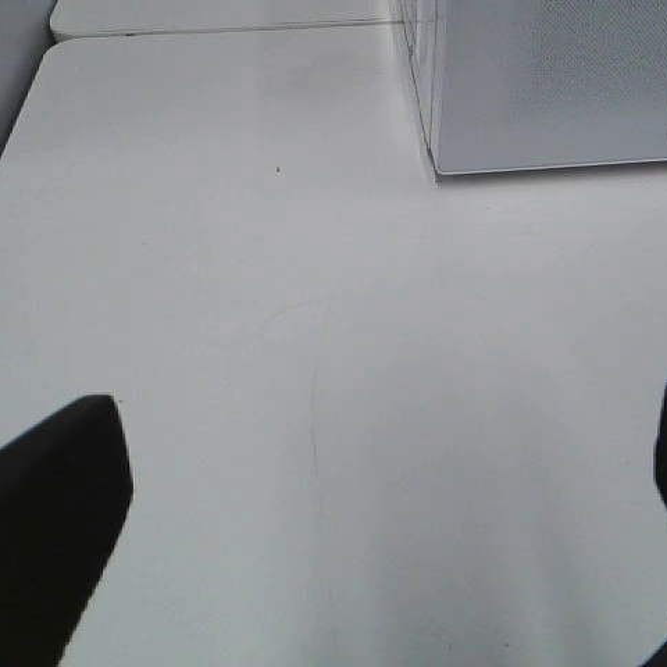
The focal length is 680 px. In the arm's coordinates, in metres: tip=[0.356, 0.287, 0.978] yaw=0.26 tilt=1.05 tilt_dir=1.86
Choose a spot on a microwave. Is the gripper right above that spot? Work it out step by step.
Microwave: at (621, 70)
Going straight down, the gripper lands: below the picture
Gap right in the picture ≈ 0.151 m
Gap up in the picture ≈ 0.369 m
Picture right, in the arm's axes = (cos(yaw), sin(yaw)) = (cos(0.26), sin(0.26)) = (0.966, 0.257)
Picture up, in the arm's axes = (-sin(yaw), cos(yaw)) = (-0.257, 0.966)
Move = gap right · picture right + gap up · picture up = 0.151 · (0.966, 0.257) + 0.369 · (-0.257, 0.966) = (0.051, 0.395) m
New position = tip + move = (0.356, 0.287) + (0.051, 0.395) = (0.407, 0.682) m
Length of the move = √(0.051² + 0.395²) = 0.398 m
Lined up (within 0.02 m)? 0.398 ≥ 0.02, so no
